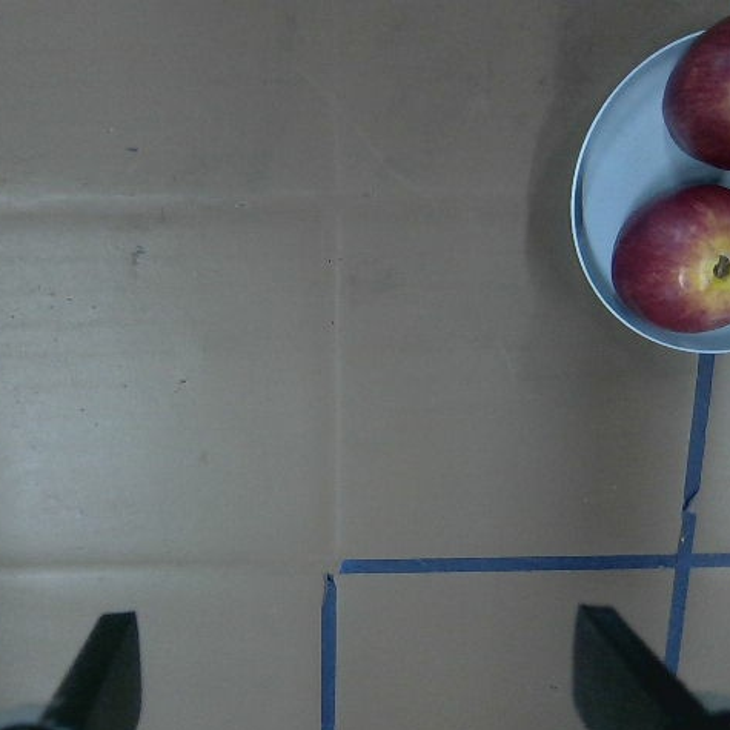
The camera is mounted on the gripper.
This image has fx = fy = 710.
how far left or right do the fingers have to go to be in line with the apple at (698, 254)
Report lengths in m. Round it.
0.19 m to the right
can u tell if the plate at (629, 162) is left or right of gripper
Right
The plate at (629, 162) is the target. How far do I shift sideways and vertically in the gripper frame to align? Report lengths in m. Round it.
0.18 m to the right, then 0.15 m up
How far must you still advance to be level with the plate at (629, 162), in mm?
Roughly 267 mm
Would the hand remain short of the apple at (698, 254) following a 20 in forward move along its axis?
No
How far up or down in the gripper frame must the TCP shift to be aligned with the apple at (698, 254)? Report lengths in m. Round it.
0.10 m up
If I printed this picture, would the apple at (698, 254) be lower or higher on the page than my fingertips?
Higher
